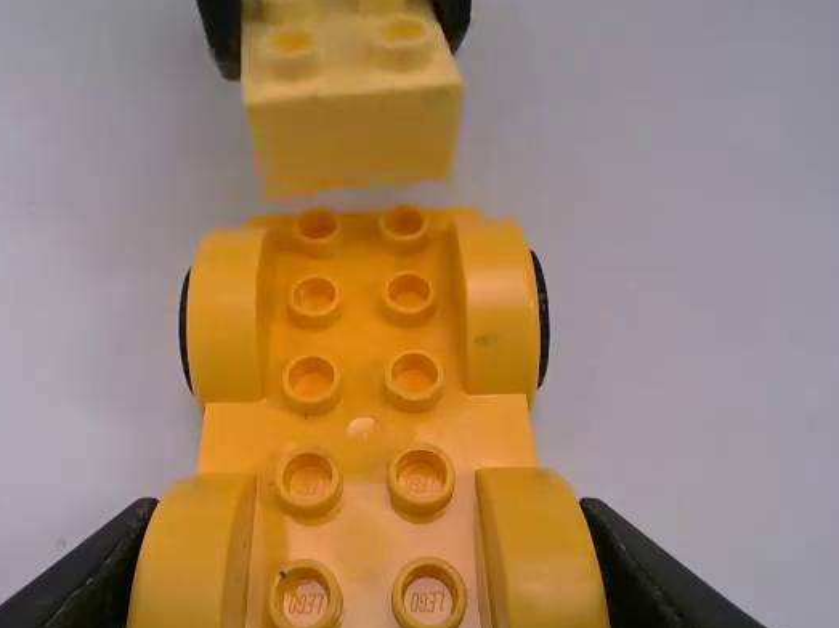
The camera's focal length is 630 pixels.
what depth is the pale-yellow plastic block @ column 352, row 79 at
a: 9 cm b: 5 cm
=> a
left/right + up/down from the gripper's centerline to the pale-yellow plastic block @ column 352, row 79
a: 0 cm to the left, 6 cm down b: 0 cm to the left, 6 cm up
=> b
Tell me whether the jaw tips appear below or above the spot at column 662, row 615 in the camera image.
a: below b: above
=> b
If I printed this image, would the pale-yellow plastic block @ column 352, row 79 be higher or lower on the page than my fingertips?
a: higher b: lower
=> a
